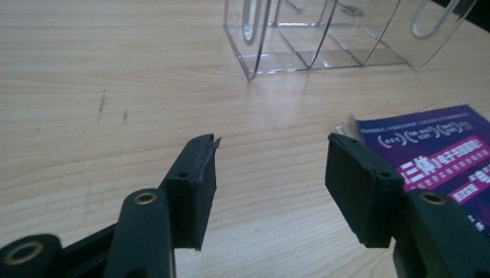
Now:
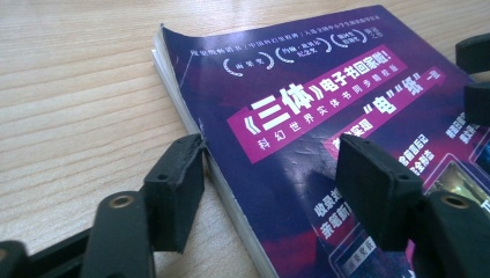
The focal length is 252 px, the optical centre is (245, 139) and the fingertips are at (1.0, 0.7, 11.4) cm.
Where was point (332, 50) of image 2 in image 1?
[440, 136]
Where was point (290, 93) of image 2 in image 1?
[420, 161]
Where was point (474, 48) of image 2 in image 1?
out of view
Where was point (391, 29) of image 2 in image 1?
[477, 123]
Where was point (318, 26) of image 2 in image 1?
[427, 118]
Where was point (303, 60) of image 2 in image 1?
[423, 141]
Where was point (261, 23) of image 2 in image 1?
[387, 112]
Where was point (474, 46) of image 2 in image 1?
out of view
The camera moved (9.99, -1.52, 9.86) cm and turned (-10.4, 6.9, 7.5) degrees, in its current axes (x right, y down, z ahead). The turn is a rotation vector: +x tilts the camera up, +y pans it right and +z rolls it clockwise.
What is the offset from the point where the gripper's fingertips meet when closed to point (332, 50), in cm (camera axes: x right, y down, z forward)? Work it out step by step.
In image 1: (440, 136)
Lens distortion: small
Without the rotation = (440, 136) rotated by (10.4, -6.9, -7.5) degrees = (395, 69)
Parallax in x = 395 - 332 = 63 px
Pixels from centre = 395 - 245 = 150 px
Depth = (focal length · move right - pixels from centre · move ahead) / parallax = (252 · 9.99 - 150 · 9.86) / 63 = (2517.48 - 1479) / 63 = 1038.48 / 63 = 16.5 cm
Right of the camera = (x - centre x) · depth / focal length = (332 - 245) · 16.5 / 252 = 5.7 cm
Down from the camera = (y - centre y) · depth / focal length = (50 - 139) · 16.5 / 252 = -5.8 cm
Offset = (right, down, depth) - fingertips = (5.7, -5.8, 16.5) - (1.0, 0.7, 11.4) = (4.7, -6.5, 5.1) cm
Would the fingertips close on that exact spot? no
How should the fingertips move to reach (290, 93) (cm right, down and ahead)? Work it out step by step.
In image 1: (420, 161)
Lens distortion: small
Without the rotation = (420, 161) rotated by (10.4, -6.9, -7.5) degrees = (378, 96)
Parallax in x = 378 - 290 = 88 px
Pixels from centre = 378 - 245 = 133 px
Depth = (focal length · move right - pixels from centre · move ahead) / parallax = (252 · 9.99 - 133 · 9.86) / 88 = (2517.48 - 1311.38) / 88 = 1206.1 / 88 = 13.7 cm
Right of the camera = (x - centre x) · depth / focal length = (290 - 245) · 13.7 / 252 = 2.4 cm
Down from the camera = (y - centre y) · depth / focal length = (93 - 139) · 13.7 / 252 = -2.5 cm
Offset = (right, down, depth) - fingertips = (2.4, -2.5, 13.7) - (1.0, 0.7, 11.4) = (1.4, -3.2, 2.3) cm
Would the fingertips close on that exact spot? no
